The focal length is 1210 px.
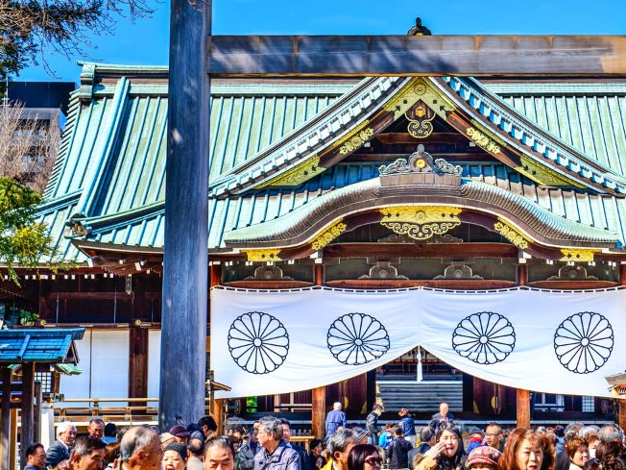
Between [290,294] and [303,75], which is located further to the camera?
[290,294]

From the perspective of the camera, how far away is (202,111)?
11.3 m

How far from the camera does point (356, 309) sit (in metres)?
18.6

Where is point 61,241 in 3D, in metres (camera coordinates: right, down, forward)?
(-4.27, 0.11, 21.02)

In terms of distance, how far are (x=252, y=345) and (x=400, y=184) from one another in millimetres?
3409

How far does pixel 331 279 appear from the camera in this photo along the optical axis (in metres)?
19.4

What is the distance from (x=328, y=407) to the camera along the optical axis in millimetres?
19843

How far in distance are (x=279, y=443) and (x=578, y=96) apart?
17.7 m

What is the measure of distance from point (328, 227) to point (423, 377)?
13.9ft

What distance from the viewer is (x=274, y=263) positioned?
19.3 m

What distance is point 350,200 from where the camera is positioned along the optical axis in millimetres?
18080

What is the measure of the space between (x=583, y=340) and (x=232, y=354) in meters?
5.38

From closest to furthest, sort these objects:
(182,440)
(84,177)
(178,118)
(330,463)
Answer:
(330,463), (182,440), (178,118), (84,177)

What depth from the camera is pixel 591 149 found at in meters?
23.5

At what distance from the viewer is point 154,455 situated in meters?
5.77

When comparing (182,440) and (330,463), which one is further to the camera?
(182,440)

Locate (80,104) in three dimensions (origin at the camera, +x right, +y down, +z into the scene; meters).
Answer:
(-4.86, -2.74, 25.61)

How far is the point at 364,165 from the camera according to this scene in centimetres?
2015

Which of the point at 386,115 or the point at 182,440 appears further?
the point at 386,115

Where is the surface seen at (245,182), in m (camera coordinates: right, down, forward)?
(-1.14, -0.90, 20.55)

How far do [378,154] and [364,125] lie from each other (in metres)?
0.92

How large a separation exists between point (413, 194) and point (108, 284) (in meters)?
5.67

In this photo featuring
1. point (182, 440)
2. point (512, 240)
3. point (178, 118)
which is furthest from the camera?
point (512, 240)
